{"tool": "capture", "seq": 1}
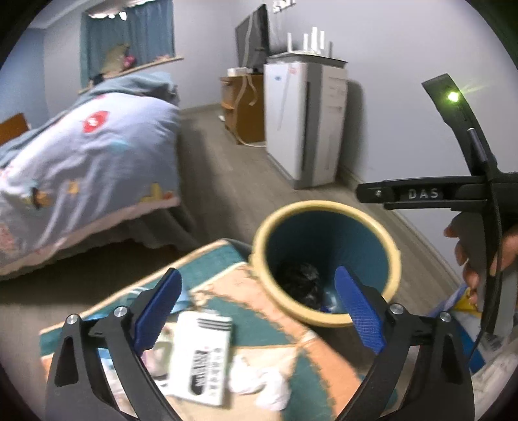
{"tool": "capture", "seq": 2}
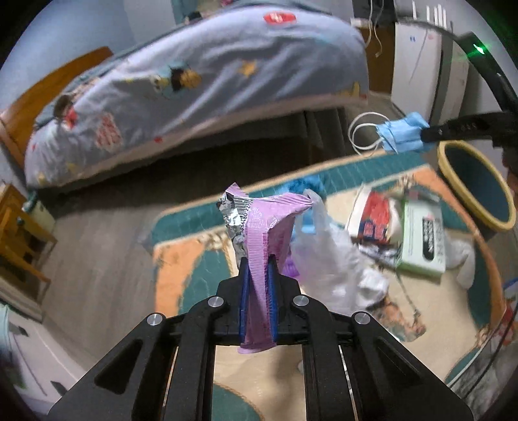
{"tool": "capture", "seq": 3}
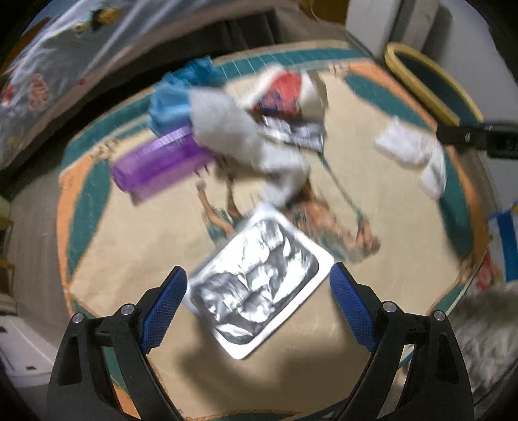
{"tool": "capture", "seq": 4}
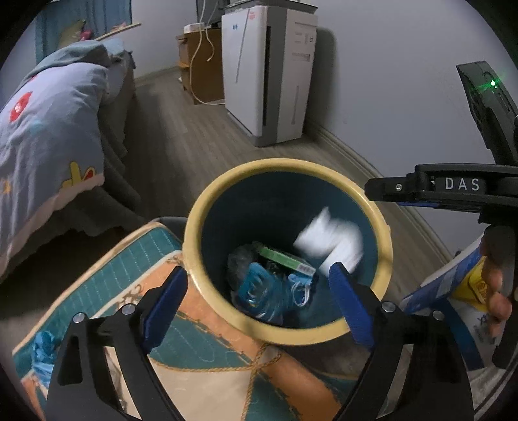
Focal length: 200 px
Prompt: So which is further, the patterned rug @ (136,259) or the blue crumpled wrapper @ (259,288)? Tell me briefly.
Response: Farther: the blue crumpled wrapper

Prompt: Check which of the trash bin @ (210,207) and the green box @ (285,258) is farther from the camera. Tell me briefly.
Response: It's the green box.

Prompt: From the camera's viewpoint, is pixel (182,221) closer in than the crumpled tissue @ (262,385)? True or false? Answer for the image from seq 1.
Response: False.

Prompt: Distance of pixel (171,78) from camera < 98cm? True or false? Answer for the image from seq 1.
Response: False.

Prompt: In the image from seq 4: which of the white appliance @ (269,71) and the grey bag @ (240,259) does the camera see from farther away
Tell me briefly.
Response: The white appliance is the more distant one.

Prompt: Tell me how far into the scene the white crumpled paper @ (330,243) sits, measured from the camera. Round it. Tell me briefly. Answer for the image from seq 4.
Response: I'd estimate 36cm.

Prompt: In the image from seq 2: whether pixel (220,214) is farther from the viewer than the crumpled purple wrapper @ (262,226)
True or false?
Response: True.

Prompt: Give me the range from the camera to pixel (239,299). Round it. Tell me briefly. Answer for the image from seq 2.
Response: Its depth is about 8cm.

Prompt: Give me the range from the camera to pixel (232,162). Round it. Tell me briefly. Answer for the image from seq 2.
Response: It's roughly 74cm from the lens.

